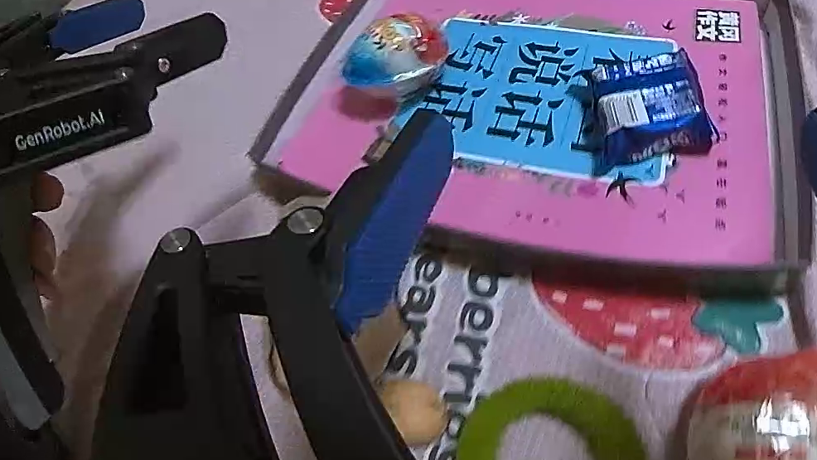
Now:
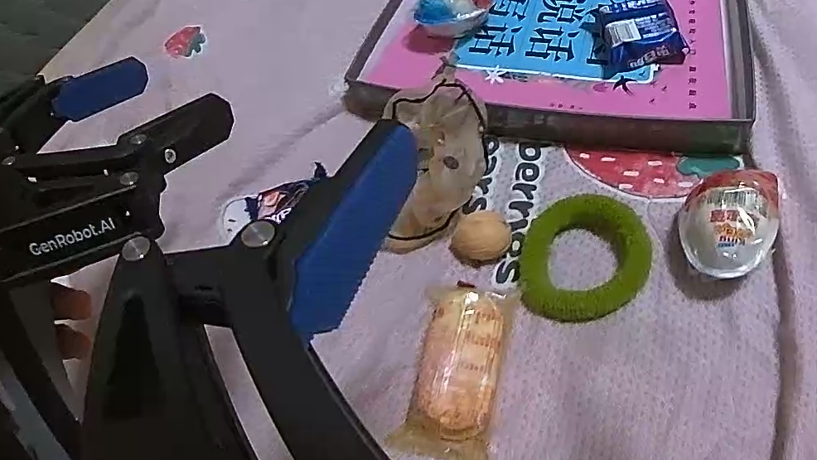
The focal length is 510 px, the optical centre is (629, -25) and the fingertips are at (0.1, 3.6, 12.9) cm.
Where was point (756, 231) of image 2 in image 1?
out of view
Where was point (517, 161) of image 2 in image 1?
[464, 297]
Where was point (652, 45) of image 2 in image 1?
[665, 131]
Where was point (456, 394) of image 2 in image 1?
out of view
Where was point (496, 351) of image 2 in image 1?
out of view
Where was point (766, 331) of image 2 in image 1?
out of view
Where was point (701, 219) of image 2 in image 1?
[721, 446]
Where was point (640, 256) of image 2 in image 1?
out of view
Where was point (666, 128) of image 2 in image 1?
[679, 268]
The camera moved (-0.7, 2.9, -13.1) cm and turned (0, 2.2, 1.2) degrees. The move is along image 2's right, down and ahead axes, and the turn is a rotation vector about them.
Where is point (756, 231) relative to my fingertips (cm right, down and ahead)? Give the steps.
Same point in image 1: out of view, so can't triangulate
Depth by eye ≈ 23.6 cm
Right of the camera ≈ 6.6 cm
Down from the camera ≈ 13.3 cm
From the fingertips = (right, down, depth) - fingertips = (6.6, 13.3, 23.6) - (0.1, 3.6, 12.9) = (6.5, 9.7, 10.7) cm
Between the fingers? no
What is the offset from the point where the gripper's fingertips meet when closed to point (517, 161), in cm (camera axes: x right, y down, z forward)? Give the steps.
Same point in image 1: (464, 297)
Lens distortion: too large to triangulate
Depth by eye ≈ 32.9 cm
Right of the camera ≈ -7.7 cm
Down from the camera ≈ 12.8 cm
From the fingertips = (right, down, depth) - fingertips = (-7.7, 12.8, 32.9) - (0.1, 3.6, 12.9) = (-7.8, 9.2, 20.0) cm
Between the fingers? no
